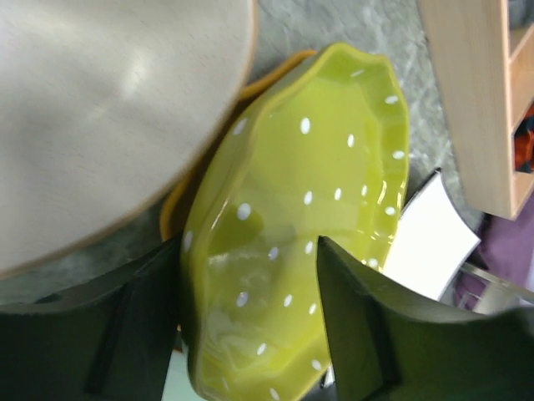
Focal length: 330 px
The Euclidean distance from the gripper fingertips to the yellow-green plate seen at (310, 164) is 2 inches.
